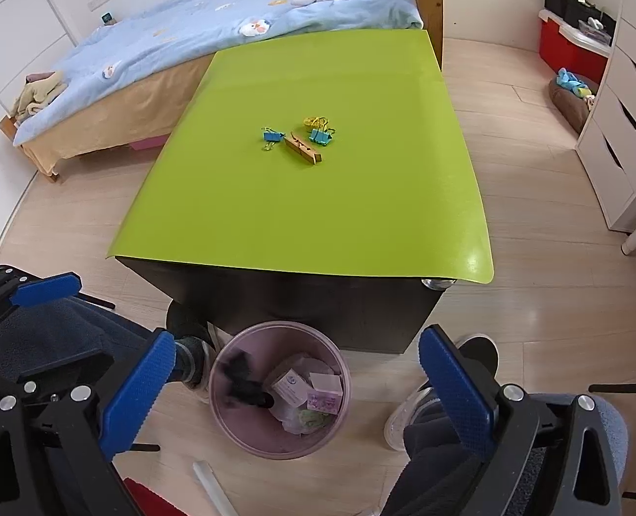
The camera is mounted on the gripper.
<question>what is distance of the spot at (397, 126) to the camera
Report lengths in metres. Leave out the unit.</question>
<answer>0.357</answer>
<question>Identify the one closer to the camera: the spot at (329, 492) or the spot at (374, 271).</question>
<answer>spot at (374, 271)</answer>
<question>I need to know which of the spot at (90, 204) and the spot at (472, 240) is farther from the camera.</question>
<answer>spot at (90, 204)</answer>
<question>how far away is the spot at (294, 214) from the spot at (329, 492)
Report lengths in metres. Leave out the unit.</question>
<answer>0.543</answer>
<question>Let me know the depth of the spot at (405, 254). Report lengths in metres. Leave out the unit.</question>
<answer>0.271</answer>
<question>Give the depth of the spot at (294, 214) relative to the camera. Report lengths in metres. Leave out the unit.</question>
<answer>0.312</answer>
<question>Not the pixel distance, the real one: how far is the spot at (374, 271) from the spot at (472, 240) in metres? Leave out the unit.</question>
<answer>0.107</answer>
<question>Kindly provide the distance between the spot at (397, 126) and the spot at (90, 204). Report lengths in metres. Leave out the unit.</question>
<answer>1.267</answer>
